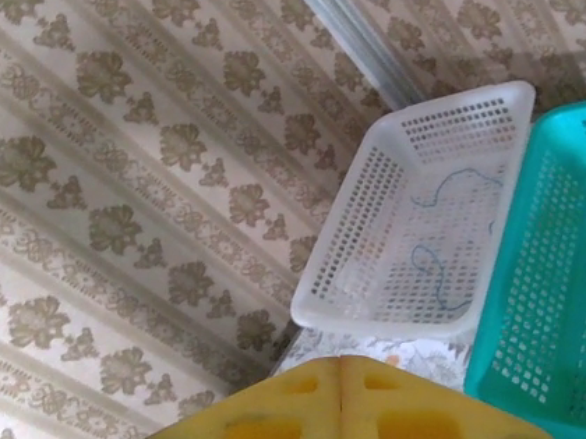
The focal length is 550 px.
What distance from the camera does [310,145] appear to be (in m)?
0.864

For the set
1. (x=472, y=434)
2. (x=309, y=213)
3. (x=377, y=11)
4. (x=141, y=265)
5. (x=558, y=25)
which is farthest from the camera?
(x=309, y=213)

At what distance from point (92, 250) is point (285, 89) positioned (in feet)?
1.167

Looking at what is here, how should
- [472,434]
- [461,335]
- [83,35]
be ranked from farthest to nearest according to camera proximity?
1. [83,35]
2. [461,335]
3. [472,434]

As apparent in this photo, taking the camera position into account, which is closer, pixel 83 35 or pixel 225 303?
pixel 83 35

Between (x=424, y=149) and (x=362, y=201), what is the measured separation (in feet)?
0.431

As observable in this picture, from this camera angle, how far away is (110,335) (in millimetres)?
744

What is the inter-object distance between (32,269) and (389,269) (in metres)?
0.451

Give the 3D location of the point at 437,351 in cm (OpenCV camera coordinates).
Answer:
(16.7, 15.2, 63.0)

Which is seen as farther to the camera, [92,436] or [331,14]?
[331,14]

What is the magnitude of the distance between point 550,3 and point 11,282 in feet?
2.354

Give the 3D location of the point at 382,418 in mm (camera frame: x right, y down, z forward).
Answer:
(12, 26, 71)

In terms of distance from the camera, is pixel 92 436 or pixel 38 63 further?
pixel 92 436

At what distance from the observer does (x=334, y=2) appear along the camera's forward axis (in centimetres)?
82.0

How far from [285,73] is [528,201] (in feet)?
1.407

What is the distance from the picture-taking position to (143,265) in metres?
0.752

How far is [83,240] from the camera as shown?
2.319 ft

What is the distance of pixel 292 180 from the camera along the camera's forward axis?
85.6 cm

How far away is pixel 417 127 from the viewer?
78.2 cm

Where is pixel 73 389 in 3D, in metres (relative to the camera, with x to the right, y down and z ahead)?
(-0.278, 0.215, 0.729)

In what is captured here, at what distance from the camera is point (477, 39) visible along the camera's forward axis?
729 mm

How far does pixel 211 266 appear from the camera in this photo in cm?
80.7

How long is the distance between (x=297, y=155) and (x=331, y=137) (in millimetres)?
70
